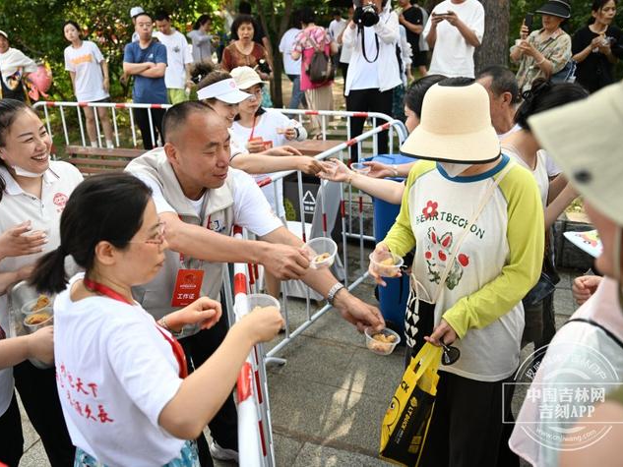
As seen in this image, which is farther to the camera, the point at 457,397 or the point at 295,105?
the point at 295,105

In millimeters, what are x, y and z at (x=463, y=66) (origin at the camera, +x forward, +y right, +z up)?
(6553, 1828, 2019)

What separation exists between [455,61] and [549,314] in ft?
14.5

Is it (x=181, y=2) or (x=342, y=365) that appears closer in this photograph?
(x=342, y=365)

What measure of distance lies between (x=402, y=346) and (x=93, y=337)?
3060 millimetres

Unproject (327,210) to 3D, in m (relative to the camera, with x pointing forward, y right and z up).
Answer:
(4.62, 0.13, 0.19)

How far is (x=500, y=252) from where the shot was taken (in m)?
2.27

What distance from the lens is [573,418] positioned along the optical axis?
1224mm

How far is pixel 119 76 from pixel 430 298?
12.7 metres

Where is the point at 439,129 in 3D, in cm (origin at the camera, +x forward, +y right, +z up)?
(223, 53, 43)

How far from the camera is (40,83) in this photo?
33.5ft

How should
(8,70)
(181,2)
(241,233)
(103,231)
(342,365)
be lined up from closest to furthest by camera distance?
(103,231) < (241,233) < (342,365) < (8,70) < (181,2)

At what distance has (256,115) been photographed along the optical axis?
4712mm

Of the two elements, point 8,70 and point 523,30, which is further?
point 8,70

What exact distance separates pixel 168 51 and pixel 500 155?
8.14 m

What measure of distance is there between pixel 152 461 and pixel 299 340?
2731 millimetres

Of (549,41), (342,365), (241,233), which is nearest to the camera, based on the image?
(241,233)

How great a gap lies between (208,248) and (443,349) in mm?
1112

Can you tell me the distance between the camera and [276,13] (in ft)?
52.1

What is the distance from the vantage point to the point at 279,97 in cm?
1260

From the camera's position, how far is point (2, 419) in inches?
90.5

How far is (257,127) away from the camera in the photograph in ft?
15.3

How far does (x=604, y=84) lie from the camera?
718cm
